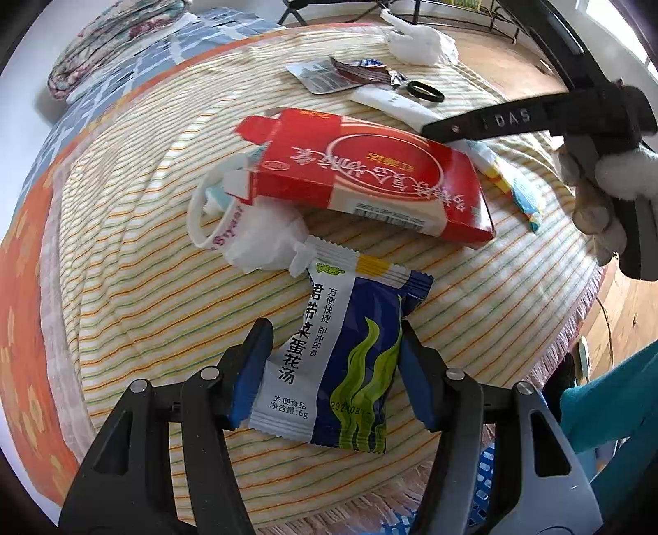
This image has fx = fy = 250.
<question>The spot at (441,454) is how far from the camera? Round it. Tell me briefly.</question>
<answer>The camera is separated from the spot at (441,454) by 0.05 m.</answer>
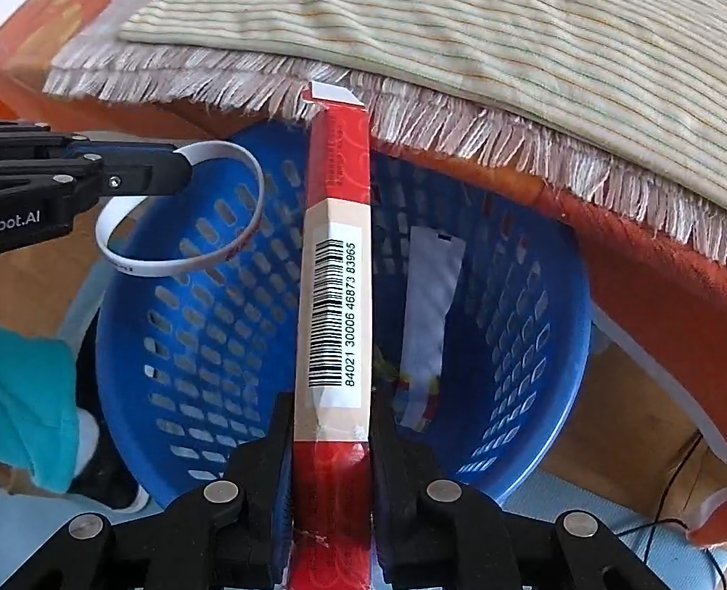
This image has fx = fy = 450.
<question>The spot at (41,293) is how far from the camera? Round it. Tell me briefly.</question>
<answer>The camera is separated from the spot at (41,293) by 0.61 m.</answer>
